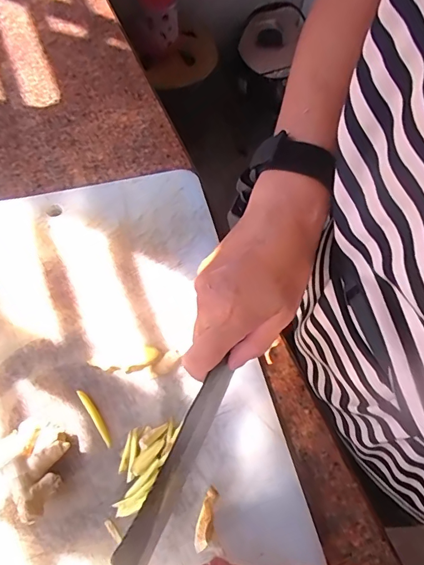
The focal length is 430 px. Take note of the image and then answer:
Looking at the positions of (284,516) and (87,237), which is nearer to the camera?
(284,516)

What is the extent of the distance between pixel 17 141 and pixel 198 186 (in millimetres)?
226

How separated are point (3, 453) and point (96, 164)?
1.059ft

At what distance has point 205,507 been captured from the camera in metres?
0.30

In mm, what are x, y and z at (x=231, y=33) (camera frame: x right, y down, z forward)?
(62, -795, 1435)

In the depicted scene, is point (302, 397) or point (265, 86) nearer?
point (302, 397)

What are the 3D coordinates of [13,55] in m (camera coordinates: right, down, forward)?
(-0.261, -0.296, 0.587)

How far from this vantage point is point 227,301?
281 mm

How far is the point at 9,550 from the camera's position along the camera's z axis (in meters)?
0.30

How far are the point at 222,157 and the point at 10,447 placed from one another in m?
1.51

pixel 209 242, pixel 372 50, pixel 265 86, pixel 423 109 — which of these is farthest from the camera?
pixel 265 86

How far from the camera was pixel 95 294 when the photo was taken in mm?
401

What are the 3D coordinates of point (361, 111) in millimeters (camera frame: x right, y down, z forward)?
(87, -99, 257)

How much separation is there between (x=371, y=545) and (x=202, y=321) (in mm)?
220

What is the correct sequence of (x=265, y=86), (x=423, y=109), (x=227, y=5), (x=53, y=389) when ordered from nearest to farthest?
1. (x=423, y=109)
2. (x=53, y=389)
3. (x=227, y=5)
4. (x=265, y=86)

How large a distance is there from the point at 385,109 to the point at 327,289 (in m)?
0.12

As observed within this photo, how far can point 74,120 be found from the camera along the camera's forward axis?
1.748 ft

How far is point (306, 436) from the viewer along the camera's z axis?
0.36 metres

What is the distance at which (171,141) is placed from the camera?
20.62 inches

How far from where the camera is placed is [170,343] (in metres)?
0.37

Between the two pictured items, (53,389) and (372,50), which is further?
(53,389)

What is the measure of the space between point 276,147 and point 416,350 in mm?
156

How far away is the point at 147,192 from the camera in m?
0.46
